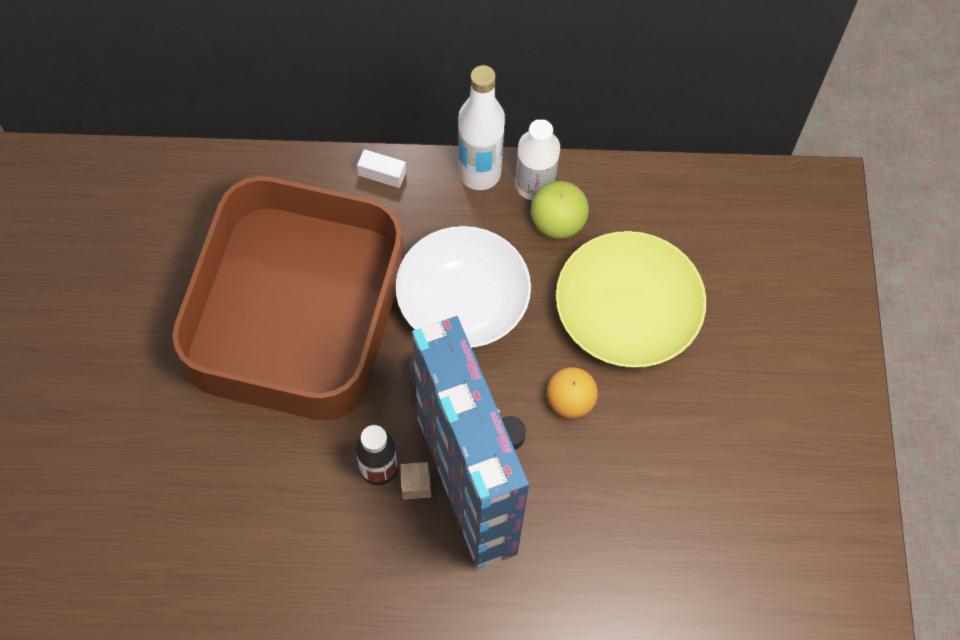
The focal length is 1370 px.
**Question:** How distant is the bowl seen at (464, 283) from the bin seen at (290, 298)?
**Answer:** Close to 0.2 metres.

**Question:** Depth of the bowl seen at (464, 283) from the viewer?
**Answer:** Somewhere near 1.8 metres.

**Question:** Estimate the camera's range to the spot at (797, 182).
**Answer:** It's about 1.9 metres away.

